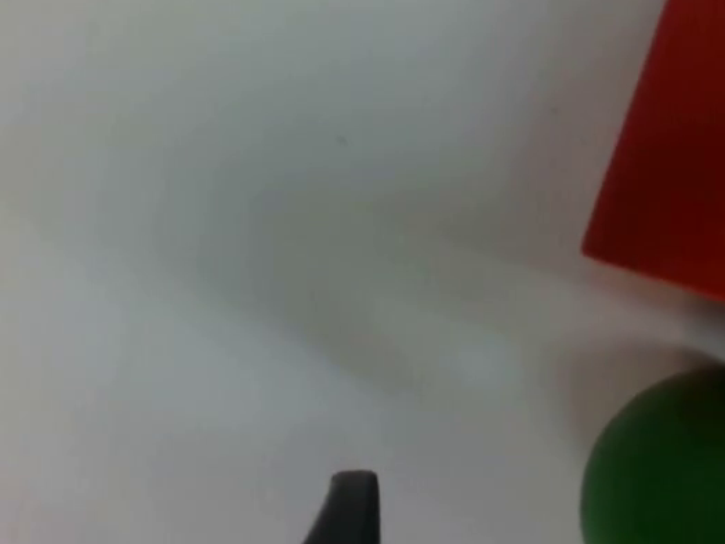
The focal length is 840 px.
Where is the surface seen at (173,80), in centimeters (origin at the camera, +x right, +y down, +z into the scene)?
(-3.9, -4.0, 17.7)

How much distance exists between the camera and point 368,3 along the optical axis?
163mm

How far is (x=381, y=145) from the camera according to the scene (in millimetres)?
163

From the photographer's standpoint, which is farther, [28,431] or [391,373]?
[28,431]

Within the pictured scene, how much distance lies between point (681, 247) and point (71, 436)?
139 mm

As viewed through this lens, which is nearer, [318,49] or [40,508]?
[318,49]

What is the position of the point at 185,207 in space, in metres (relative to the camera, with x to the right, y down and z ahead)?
(-0.037, -0.013, 0.177)

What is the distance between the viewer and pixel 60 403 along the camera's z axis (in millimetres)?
189

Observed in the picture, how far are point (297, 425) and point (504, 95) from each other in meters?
0.076

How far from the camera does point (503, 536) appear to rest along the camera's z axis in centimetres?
15.8

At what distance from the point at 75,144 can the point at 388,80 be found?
72mm

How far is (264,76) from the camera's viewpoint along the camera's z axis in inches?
6.72

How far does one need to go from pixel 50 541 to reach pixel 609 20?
16.0 centimetres

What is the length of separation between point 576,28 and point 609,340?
0.055 meters

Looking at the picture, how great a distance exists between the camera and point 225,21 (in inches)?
6.81

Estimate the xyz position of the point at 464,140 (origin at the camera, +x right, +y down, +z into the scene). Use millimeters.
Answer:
(19, -24, 158)

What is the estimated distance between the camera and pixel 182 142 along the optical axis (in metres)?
0.177

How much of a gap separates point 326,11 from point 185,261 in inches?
2.28

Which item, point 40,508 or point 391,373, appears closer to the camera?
point 391,373

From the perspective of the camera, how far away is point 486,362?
0.158m

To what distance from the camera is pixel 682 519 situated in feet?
0.364
